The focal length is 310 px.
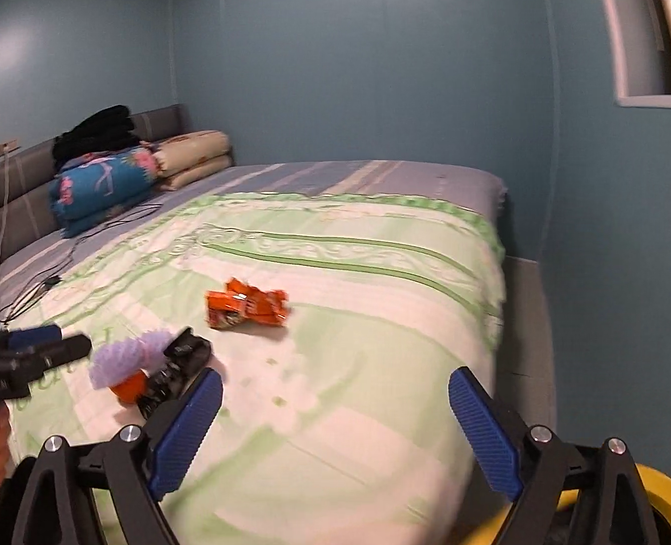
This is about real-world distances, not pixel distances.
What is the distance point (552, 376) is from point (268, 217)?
1016mm

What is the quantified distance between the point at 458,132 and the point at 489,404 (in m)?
1.581

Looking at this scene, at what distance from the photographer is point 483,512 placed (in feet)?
1.555

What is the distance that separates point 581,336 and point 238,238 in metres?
0.947

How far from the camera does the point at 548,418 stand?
0.662m

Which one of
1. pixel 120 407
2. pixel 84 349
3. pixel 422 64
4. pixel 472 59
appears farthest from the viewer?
pixel 422 64

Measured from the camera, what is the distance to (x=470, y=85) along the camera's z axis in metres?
1.197

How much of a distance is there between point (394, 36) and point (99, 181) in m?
1.673

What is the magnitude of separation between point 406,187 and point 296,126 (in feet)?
3.477

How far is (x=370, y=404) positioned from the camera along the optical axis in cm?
24.9

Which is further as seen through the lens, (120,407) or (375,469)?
(120,407)

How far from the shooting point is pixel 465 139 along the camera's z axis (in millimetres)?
1353

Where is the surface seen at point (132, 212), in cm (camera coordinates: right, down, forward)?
(-105.9, -32.7, 133.0)

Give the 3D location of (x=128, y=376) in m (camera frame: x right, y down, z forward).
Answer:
(-0.216, 0.105, 0.252)

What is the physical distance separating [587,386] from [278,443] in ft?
2.386

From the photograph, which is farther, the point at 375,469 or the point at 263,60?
the point at 263,60

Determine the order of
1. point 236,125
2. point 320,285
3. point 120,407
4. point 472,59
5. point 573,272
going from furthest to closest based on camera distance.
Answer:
point 236,125, point 472,59, point 573,272, point 320,285, point 120,407

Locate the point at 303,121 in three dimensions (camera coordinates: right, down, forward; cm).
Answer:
(-19.5, -92.9, 171.3)

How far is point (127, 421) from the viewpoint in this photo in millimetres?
245

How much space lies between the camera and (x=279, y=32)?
57.43 inches

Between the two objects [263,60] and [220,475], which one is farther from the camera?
[263,60]

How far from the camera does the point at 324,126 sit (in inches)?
65.89

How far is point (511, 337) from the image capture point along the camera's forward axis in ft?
3.260
